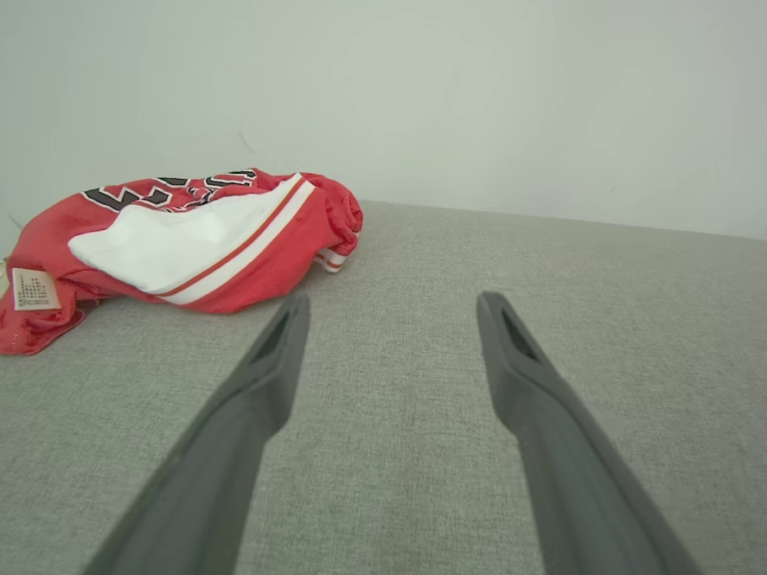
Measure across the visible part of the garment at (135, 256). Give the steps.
Physical span ≈ 23.3 cm
Opposite edges: (11, 282), (360, 209)
Span in pixels = √((360 − 11)² + (282 − 209)²) = 357 px
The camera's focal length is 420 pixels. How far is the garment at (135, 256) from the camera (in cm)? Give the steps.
Depth = focal length × physical span / span in pixels = 420 × 23.3 / 357 = 27.4 cm
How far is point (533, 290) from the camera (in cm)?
30.8
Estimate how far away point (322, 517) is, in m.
0.18
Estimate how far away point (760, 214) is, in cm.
60.8
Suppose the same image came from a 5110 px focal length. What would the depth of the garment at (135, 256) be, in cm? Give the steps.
Depth = focal length × physical span / span in pixels = 5110 × 23.3 / 357 = 333.5 cm
